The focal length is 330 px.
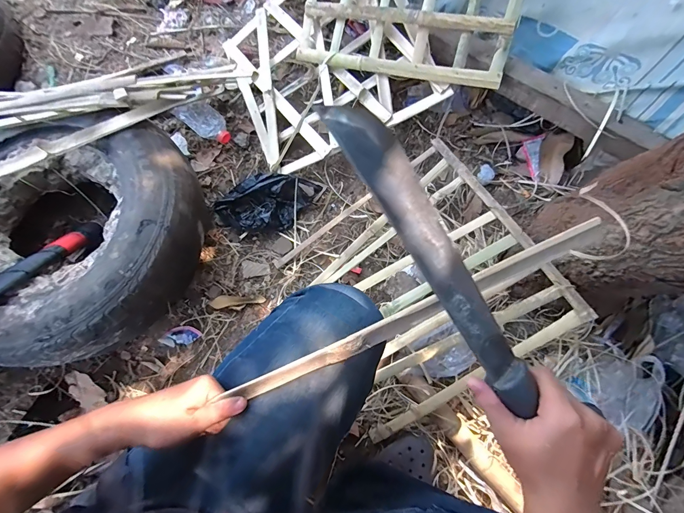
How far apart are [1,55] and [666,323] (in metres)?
1.923

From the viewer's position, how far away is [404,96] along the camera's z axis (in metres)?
1.037

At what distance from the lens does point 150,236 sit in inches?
25.21

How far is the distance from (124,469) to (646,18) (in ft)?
3.963

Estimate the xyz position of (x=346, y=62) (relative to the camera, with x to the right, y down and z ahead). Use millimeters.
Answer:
(11, -511, 856)

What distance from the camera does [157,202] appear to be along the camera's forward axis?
2.186ft

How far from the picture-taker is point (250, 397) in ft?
1.172

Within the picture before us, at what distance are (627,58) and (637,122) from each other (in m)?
0.142

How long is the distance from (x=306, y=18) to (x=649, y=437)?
1308 mm

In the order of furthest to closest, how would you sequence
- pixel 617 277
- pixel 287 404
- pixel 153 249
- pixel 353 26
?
pixel 353 26 → pixel 153 249 → pixel 617 277 → pixel 287 404

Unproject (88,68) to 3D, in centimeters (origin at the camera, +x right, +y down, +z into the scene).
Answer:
(-80.3, -59.6, 103.1)

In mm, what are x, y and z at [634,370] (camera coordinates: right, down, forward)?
(637, 249, 708)

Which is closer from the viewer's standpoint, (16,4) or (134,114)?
(134,114)

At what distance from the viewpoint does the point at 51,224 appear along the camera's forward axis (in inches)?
32.77

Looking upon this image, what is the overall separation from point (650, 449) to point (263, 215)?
3.336 ft

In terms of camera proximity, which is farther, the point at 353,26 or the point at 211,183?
the point at 353,26

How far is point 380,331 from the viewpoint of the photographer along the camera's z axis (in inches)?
13.01

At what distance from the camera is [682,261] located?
0.406 m

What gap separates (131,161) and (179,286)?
28.4 centimetres

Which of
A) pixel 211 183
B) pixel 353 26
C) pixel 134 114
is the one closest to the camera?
pixel 134 114

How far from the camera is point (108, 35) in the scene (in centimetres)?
109.9

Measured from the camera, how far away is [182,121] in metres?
0.945

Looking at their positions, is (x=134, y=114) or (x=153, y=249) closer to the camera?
(x=153, y=249)
